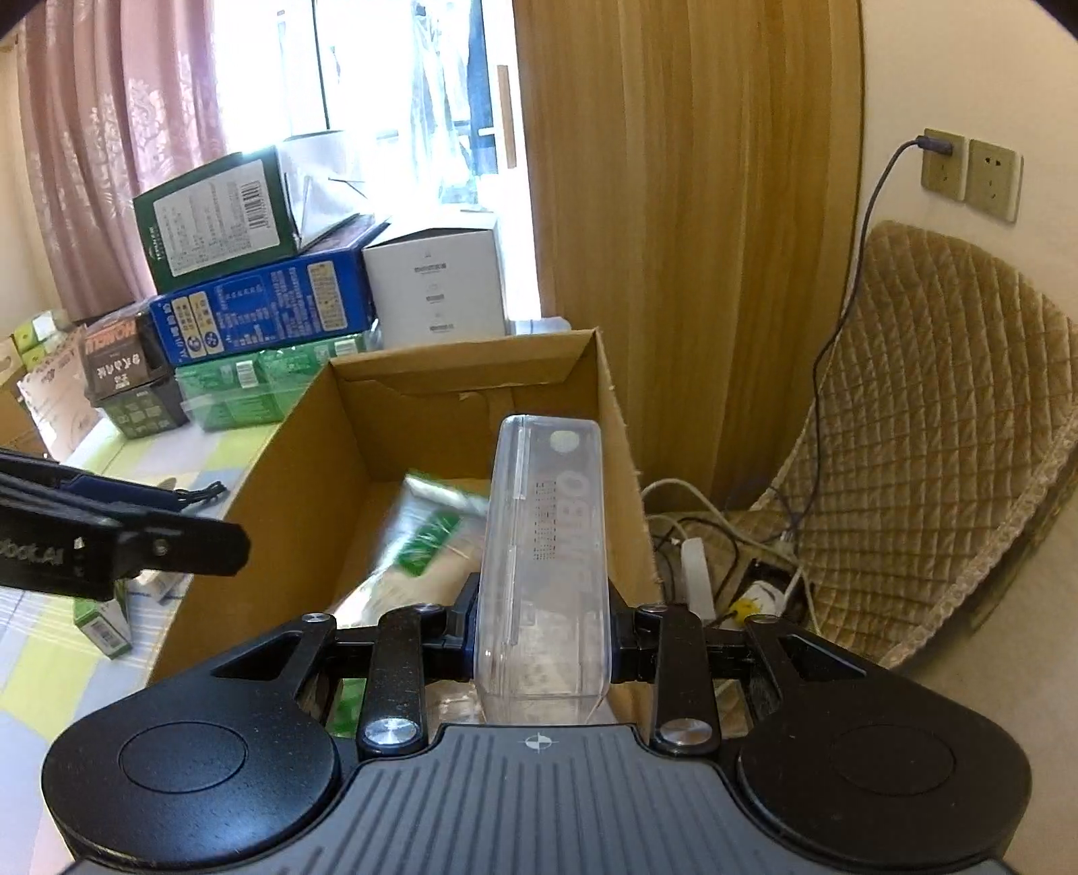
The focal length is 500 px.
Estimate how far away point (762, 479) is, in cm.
90.1
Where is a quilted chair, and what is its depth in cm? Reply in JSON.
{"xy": [944, 438], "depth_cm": 41.8}
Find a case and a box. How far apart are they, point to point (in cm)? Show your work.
Case: pixel (546, 539), depth ≈ 11.2 cm
Box: pixel (283, 485), depth ≈ 29.4 cm
Difference in the image plane ≈ 16.2 cm
Depth difference = 29.4 - 11.2 = 18.2 cm
Distance = sqrt(difference in the image plane^2 + depth difference^2) = sqrt(16.2^2 + 18.2^2) = 24.4 cm
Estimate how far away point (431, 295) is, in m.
0.47
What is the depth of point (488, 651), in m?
0.09
